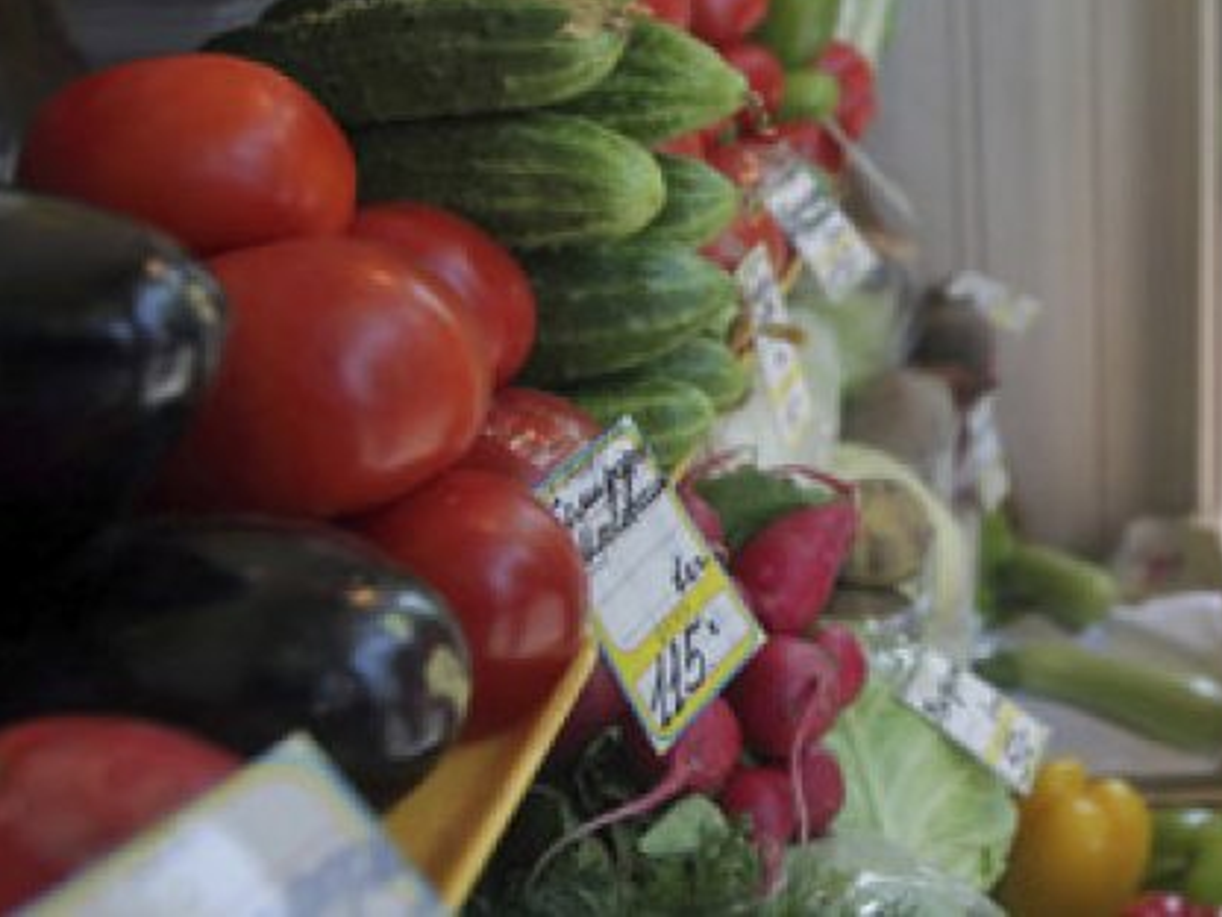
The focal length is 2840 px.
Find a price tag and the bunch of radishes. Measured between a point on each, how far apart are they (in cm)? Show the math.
Price tag: pixel (650, 583), depth ≈ 78.1 cm
Bunch of radishes: pixel (765, 692), depth ≈ 91.2 cm
Difference across the image ≈ 5.3 cm
Depth difference = 91.2 − 78.1 = 13.1 cm
Straight-line distance = √(difference across the image² + depth difference²) = √(5.3² + 13.1²) = 14.1 cm
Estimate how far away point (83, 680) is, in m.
0.570
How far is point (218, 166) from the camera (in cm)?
69.0
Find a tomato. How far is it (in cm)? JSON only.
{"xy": [330, 383], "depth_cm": 65.5}
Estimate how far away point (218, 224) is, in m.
0.693
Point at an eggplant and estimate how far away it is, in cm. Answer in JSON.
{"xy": [224, 645], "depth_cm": 58.0}
